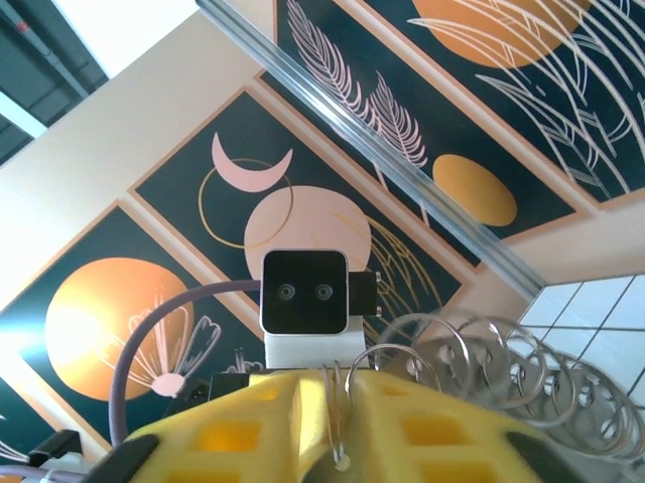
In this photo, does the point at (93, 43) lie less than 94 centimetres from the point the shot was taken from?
no
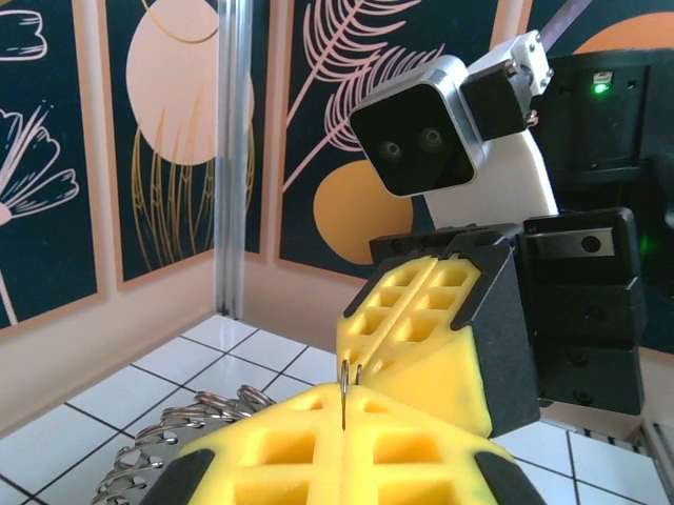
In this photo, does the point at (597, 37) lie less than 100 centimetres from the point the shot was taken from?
yes
